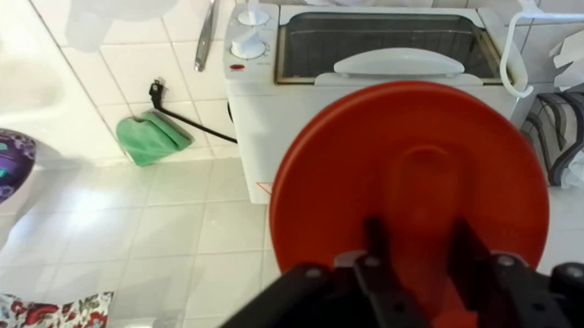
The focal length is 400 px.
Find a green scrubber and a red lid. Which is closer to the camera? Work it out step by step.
Green scrubber: at (153, 138), depth ≈ 74.1 cm
Red lid: at (407, 156), depth ≈ 15.8 cm
Depths: 15.8 < 74.1
Answer: red lid
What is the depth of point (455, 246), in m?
0.159
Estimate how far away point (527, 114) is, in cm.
75.4
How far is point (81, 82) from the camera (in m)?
0.665
